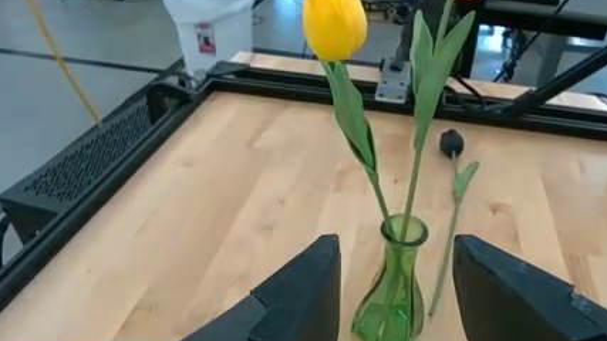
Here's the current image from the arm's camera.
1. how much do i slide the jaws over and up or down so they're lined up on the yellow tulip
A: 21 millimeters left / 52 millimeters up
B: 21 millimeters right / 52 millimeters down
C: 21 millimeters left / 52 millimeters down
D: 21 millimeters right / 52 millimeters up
A
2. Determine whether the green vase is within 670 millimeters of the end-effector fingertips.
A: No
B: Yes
B
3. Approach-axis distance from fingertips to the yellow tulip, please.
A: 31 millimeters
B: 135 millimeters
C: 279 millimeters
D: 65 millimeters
B
